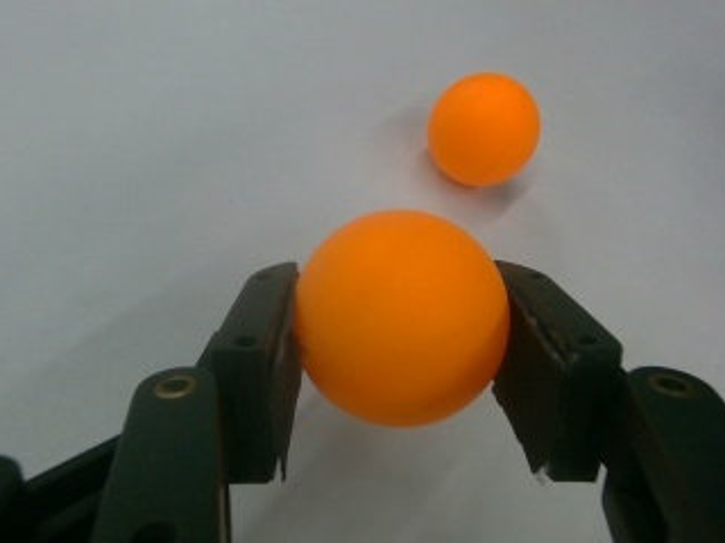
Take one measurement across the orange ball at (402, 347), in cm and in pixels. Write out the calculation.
True size: about 3.3 cm
Endpoints: (402, 211), (402, 426)
Apparent size = 426 - 211 = 215 px
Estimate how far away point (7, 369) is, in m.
0.13
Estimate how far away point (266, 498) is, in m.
0.13
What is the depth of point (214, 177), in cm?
17.3
